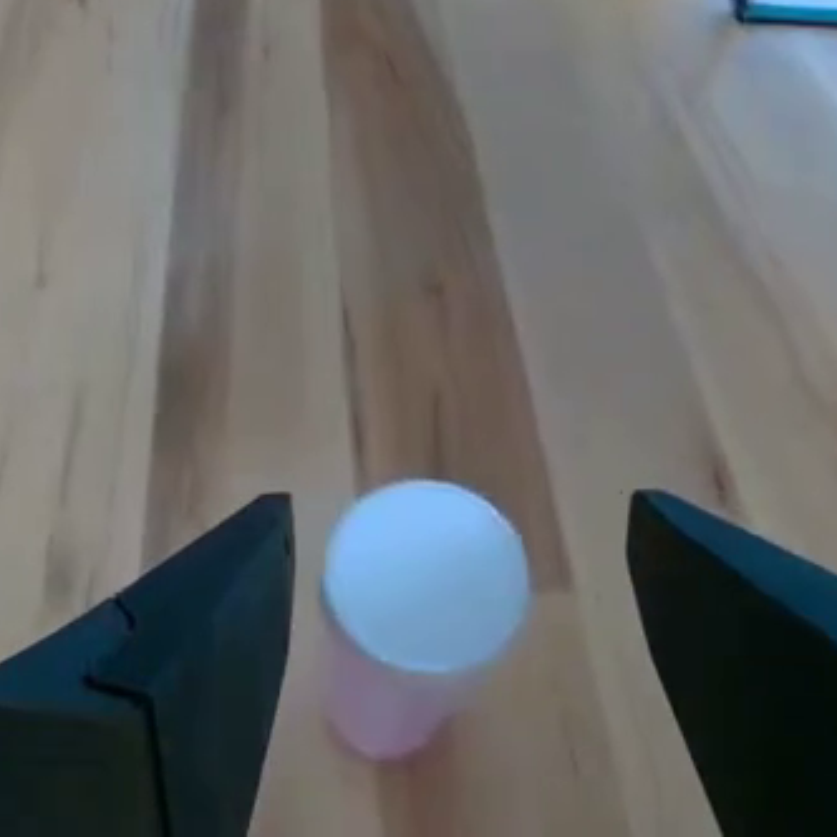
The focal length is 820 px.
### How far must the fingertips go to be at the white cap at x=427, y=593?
1.2 centimeters

